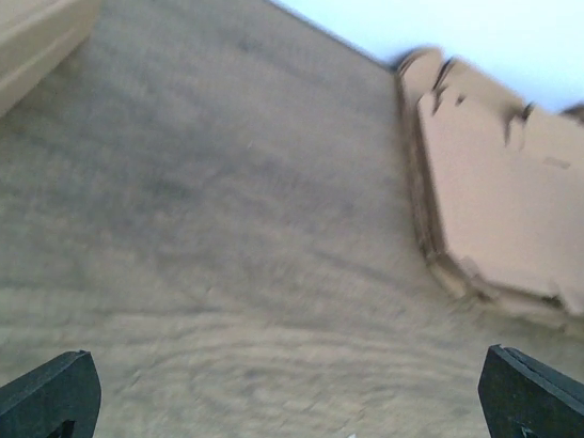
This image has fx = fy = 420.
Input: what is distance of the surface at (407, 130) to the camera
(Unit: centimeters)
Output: 50.6 centimeters
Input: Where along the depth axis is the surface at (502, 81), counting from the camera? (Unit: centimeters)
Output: 62.1 centimeters
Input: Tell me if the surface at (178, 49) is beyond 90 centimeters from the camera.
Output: nope
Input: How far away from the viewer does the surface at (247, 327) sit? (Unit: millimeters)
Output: 295 millimeters
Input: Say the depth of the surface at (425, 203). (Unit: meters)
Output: 0.449 meters
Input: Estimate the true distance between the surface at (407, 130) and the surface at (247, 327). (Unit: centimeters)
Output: 32.7 centimeters
